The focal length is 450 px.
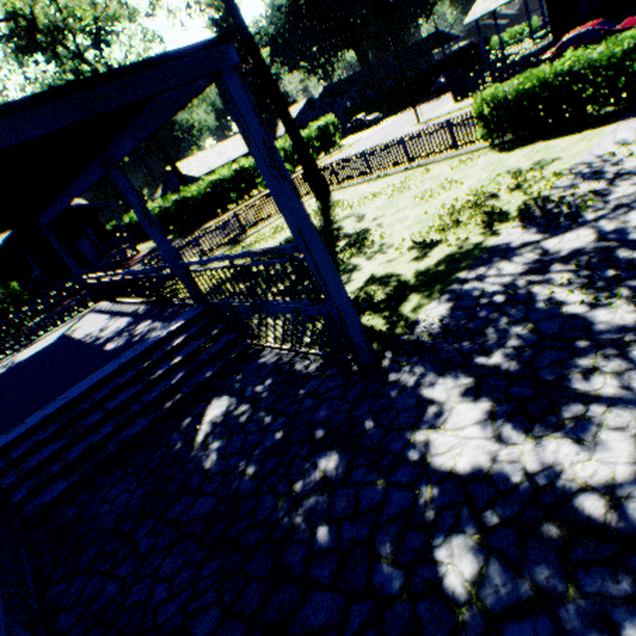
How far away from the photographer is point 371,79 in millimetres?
68159

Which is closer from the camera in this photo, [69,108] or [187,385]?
[69,108]

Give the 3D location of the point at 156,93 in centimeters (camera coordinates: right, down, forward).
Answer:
(-159, -223, 486)

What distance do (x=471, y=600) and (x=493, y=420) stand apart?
193 centimetres

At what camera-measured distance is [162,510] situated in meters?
6.08

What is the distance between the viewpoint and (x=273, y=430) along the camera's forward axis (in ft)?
21.4

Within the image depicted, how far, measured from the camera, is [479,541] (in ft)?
11.5

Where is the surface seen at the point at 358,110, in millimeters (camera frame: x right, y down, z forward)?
(5915, -28387, 63657)

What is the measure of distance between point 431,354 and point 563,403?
2165mm

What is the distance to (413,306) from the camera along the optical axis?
25.9 ft

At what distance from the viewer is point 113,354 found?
10.4 meters

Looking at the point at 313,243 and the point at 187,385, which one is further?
the point at 187,385

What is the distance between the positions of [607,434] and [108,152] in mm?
9407

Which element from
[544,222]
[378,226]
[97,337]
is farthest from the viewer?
[378,226]

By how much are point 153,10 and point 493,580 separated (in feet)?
160

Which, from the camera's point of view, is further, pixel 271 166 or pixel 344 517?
pixel 271 166

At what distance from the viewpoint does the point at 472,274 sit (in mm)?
7907

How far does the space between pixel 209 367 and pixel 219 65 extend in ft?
17.9

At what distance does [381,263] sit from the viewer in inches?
422

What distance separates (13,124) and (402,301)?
5.99 meters

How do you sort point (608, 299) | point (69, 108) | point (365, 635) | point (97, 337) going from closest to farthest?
point (365, 635)
point (69, 108)
point (608, 299)
point (97, 337)

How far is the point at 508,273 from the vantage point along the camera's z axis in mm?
7315

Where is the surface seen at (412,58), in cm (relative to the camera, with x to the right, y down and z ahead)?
(1446, -3881, 6924)
